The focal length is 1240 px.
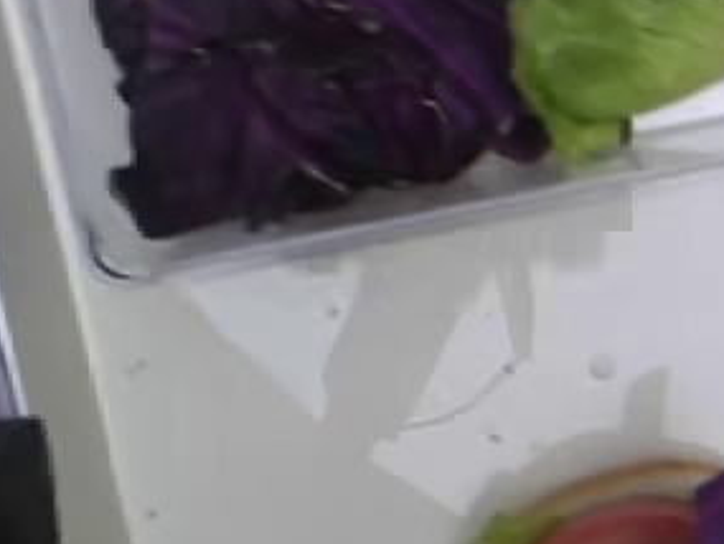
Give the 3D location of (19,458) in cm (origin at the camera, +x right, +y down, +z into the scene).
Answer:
(-3.0, 1.7, 11.6)

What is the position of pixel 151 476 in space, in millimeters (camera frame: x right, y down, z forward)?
(-49, 47, 299)

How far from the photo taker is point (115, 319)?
0.294m

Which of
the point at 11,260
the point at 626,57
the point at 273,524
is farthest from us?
the point at 273,524

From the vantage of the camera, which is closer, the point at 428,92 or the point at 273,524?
the point at 428,92

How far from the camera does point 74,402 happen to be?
29.0 cm

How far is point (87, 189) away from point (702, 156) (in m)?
0.134

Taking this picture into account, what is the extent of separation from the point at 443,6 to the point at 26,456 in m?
0.168

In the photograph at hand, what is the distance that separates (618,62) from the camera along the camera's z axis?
9.98 inches

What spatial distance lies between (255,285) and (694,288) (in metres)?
0.102

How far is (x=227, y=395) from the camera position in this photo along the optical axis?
0.967 feet

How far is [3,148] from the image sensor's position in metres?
0.281

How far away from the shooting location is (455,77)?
10.39 inches

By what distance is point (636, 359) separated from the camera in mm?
288

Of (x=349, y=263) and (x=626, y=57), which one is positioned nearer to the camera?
(x=626, y=57)

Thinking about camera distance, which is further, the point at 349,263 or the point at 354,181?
the point at 349,263

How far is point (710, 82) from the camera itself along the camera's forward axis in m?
0.264

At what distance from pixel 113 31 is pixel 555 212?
0.343 feet

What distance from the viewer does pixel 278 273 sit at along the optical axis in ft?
0.953

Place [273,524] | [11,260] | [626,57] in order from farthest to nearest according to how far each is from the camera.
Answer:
[273,524] > [11,260] > [626,57]

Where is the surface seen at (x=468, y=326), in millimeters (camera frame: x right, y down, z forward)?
(25, 13, 289)

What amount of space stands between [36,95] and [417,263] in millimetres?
93
